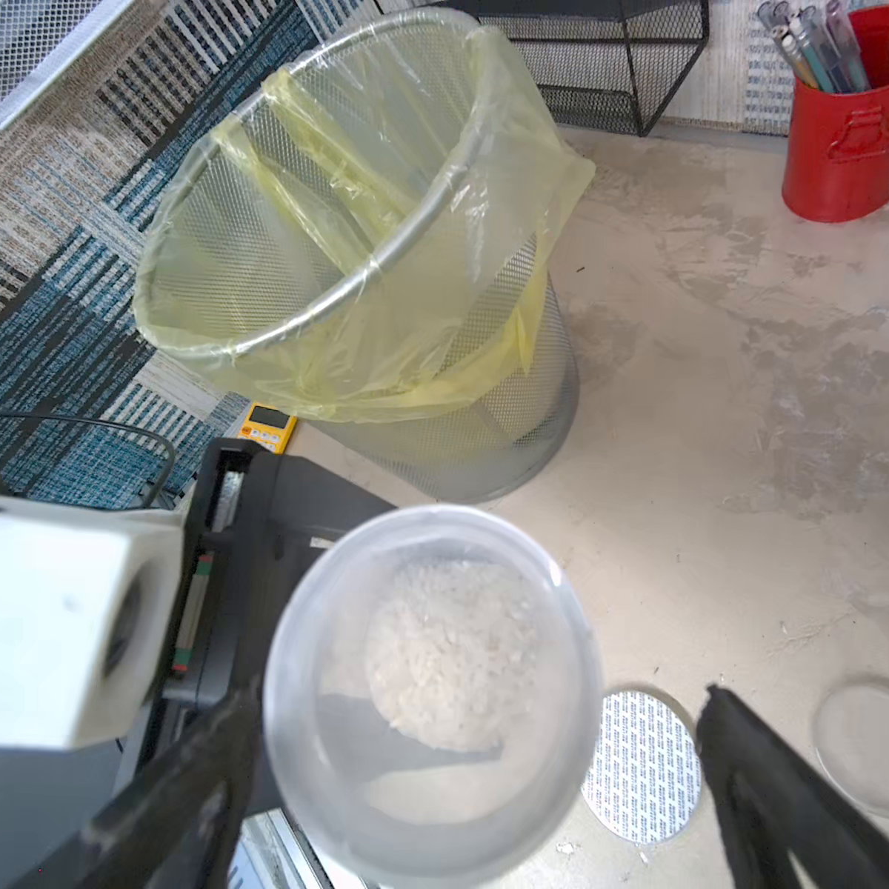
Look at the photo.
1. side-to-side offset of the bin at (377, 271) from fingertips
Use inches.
Roughly 1.9 inches to the left.
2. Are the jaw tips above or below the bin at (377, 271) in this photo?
The jaw tips appear below the bin at (377, 271) in the photo.
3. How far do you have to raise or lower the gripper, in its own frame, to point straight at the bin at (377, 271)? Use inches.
Shift 2.0 inches up.
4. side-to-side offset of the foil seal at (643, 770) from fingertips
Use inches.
Roughly 4.3 inches to the right.
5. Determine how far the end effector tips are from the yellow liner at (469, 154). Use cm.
approx 22.5 centimeters
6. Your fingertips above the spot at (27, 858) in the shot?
Yes.
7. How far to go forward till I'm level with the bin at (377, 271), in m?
0.176 meters along the approach axis.
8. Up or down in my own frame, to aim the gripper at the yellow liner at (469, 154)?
Move the gripper up.
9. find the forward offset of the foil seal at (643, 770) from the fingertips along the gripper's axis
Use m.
0.149 meters along the approach axis.
